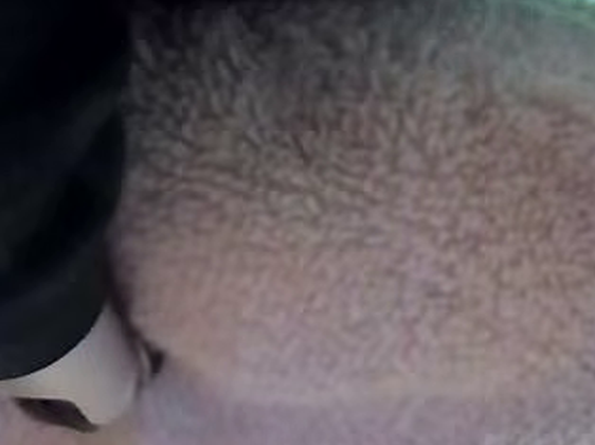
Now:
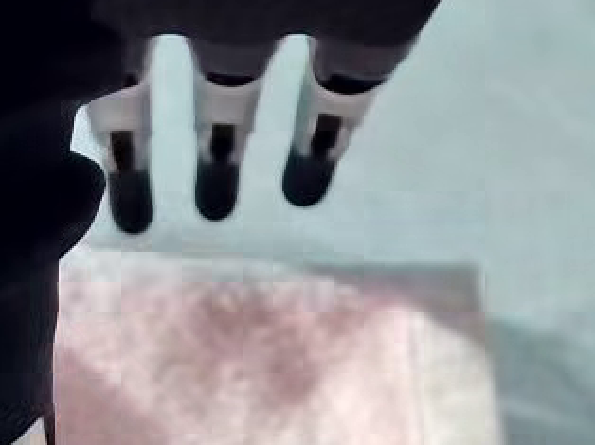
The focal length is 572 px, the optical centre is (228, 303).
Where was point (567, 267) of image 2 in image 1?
out of view
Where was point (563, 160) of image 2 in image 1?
out of view
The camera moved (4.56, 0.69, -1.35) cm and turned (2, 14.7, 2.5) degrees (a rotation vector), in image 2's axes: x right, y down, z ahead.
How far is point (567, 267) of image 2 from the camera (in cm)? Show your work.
In image 1: out of view, so can't triangulate
Depth by eye ≈ 23.6 cm
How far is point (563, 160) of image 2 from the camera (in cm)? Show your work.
In image 1: out of view, so can't triangulate
Depth by eye ≈ 24.6 cm
